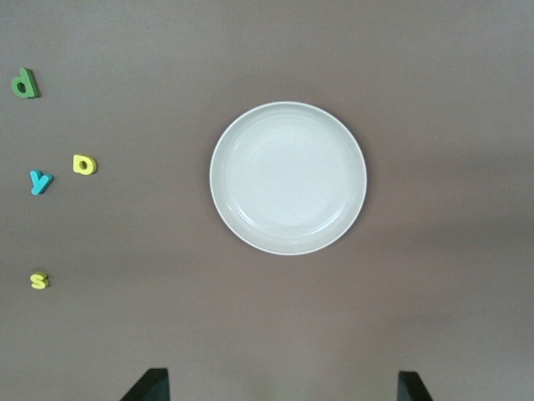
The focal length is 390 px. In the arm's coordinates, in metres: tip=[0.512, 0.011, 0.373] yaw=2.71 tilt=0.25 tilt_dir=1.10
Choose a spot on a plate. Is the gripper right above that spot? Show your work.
Plate: at (288, 166)
Going straight down, the gripper lands at: (303, 182)
Gap right in the image ≈ -0.019 m
Gap up in the image ≈ 0.023 m
Image right, in the arm's axes = (cos(yaw), sin(yaw)) = (cos(2.71), sin(2.71)) = (-0.908, 0.418)
Image up, in the arm's axes = (-sin(yaw), cos(yaw)) = (-0.418, -0.908)
Move = gap right · image right + gap up · image up = -0.019 · (-0.908, 0.418) + 0.023 · (-0.418, -0.908) = (0.008, -0.029) m
Goal = tip + move = (0.512, 0.011) + (0.008, -0.029) = (0.520, -0.018) m
Distance to move = √(0.008² + (-0.029)²) = 0.030 m
Lined up (within 0.02 m)? 0.030 ≥ 0.02, so no
